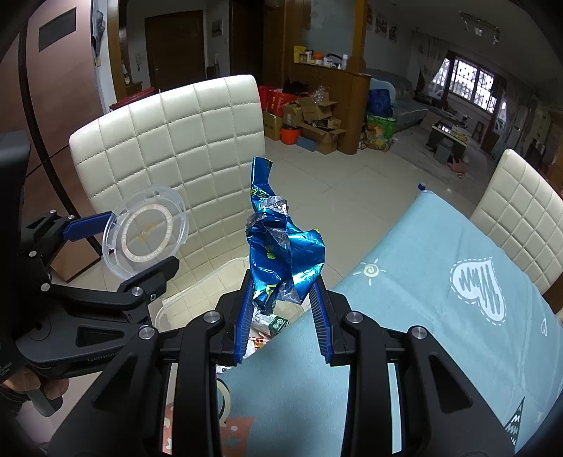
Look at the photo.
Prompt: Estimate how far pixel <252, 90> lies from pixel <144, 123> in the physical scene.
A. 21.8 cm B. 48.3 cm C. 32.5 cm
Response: A.

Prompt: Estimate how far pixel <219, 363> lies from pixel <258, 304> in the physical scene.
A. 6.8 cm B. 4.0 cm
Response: B.

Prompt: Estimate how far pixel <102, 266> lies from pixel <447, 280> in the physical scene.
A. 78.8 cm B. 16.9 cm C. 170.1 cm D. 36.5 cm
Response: C.

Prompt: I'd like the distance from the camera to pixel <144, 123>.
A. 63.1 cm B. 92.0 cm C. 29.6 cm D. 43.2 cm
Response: C.

